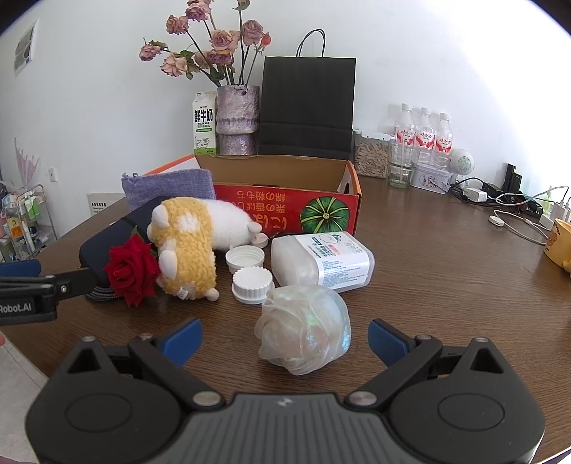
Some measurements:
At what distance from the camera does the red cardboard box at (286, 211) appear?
31.4 centimetres

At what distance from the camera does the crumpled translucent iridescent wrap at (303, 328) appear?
14.6 centimetres

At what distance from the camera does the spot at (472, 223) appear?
44.7 centimetres

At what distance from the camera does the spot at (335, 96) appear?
57.9 centimetres

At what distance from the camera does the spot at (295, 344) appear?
14.6 centimetres

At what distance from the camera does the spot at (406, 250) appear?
33.4 centimetres

